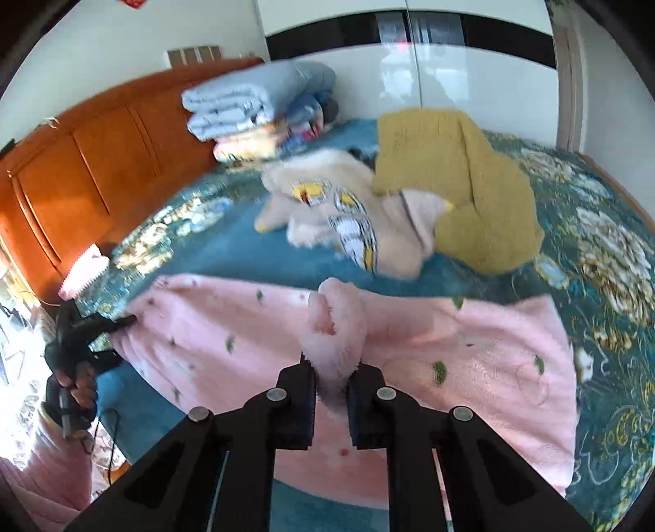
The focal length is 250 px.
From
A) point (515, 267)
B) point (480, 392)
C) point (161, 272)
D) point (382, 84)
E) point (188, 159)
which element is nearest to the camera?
point (480, 392)

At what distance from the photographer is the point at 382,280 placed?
349 mm

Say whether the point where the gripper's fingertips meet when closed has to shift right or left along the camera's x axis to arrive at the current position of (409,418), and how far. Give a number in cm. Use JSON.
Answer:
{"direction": "right", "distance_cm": 2.3}

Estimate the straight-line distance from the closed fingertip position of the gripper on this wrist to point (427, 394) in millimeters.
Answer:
97

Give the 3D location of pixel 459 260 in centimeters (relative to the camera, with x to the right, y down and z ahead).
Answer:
(18.8, -3.0, 32.2)

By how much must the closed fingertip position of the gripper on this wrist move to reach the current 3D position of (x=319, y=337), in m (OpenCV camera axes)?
(-0.004, -0.014, -0.032)

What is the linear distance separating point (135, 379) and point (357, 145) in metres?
0.997

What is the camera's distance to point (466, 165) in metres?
0.309

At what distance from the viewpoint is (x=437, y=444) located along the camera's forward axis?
61 millimetres

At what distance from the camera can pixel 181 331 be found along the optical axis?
0.287 metres

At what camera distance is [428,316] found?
206mm

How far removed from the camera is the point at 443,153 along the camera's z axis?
1.096 ft

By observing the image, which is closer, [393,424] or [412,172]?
[393,424]

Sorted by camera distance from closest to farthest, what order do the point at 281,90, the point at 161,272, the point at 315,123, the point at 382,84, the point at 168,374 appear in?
the point at 168,374 < the point at 161,272 < the point at 281,90 < the point at 315,123 < the point at 382,84

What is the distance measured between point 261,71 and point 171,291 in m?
0.914

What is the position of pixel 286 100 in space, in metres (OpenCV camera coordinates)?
(-0.153, -0.689, 0.763)

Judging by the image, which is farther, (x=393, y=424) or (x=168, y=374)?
(x=168, y=374)

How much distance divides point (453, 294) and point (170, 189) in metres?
1.075

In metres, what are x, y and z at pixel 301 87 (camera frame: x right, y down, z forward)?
(-0.107, -0.814, 0.821)

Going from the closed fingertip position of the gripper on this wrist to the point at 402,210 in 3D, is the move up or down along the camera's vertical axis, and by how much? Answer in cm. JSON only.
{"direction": "up", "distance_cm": 13.9}

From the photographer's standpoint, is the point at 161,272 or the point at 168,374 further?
the point at 161,272

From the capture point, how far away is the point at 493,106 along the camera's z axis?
3.438 ft

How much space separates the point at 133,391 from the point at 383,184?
0.498m

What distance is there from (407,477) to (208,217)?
0.740 metres

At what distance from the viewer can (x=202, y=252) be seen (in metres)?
0.508

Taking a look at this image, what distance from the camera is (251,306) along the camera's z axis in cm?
32.6

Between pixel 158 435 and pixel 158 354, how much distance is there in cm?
10.9
